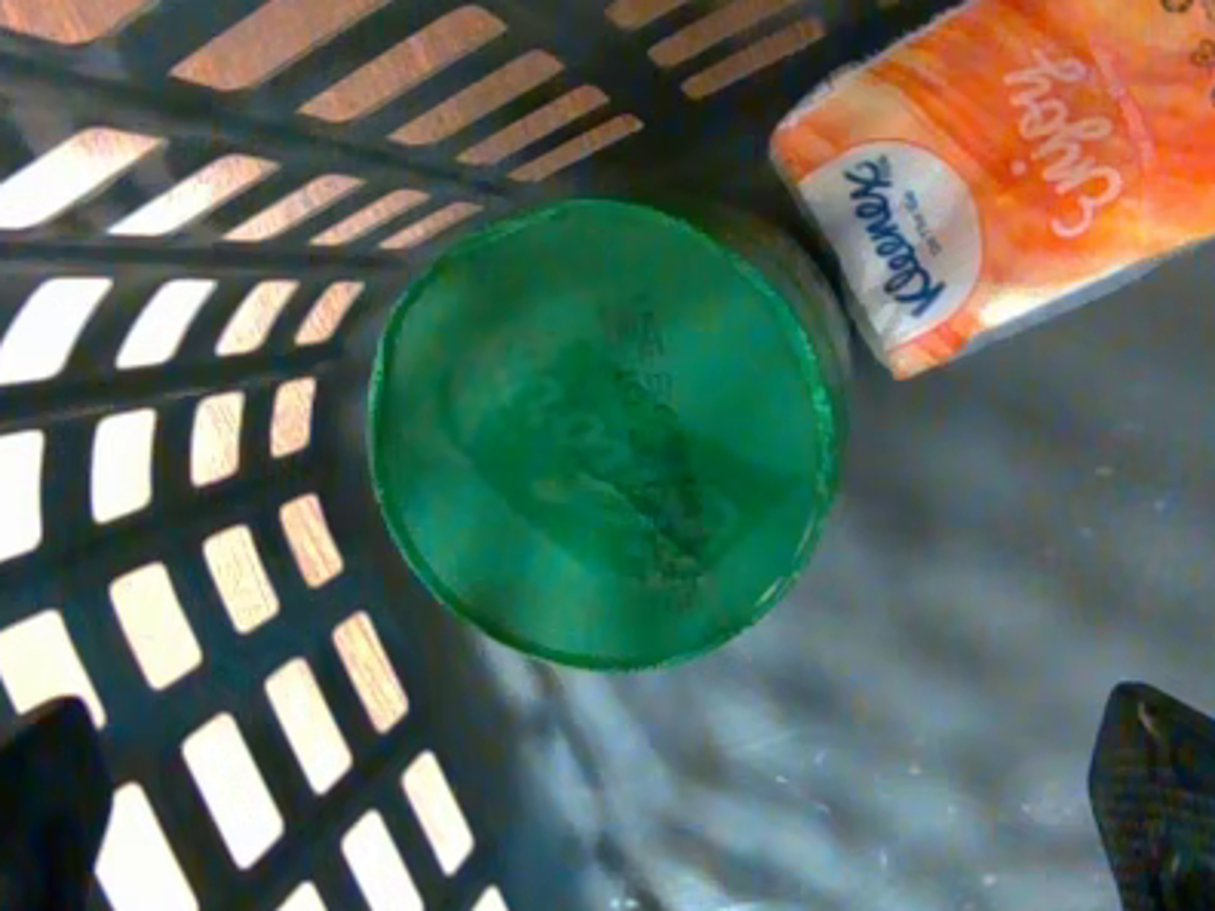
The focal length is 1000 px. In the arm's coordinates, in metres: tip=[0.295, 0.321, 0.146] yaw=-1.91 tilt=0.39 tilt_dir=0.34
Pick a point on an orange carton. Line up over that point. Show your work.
Orange carton: at (1066, 133)
Spot straight below the gripper: (678, 596)
Gap right in the image ≈ 0.053 m
Gap up in the image ≈ 0.065 m
Image right, in the arm's axes = (cos(yaw), sin(yaw)) = (cos(-1.91), sin(-1.91)) = (-0.333, -0.943)
Image up, in the arm's axes = (-sin(yaw), cos(yaw)) = (0.943, -0.333)
Move = gap right × image right + gap up × image up = 0.053 × (-0.333, -0.943) + 0.065 × (0.943, -0.333) = (0.044, -0.072) m
New position = tip + move = (0.295, 0.321) + (0.044, -0.072) = (0.339, 0.249) m
Length of the move = √(0.044² + (-0.072)²) = 0.084 m
Lined up already (within 0.02 m)? 0.084 ≥ 0.02, so no
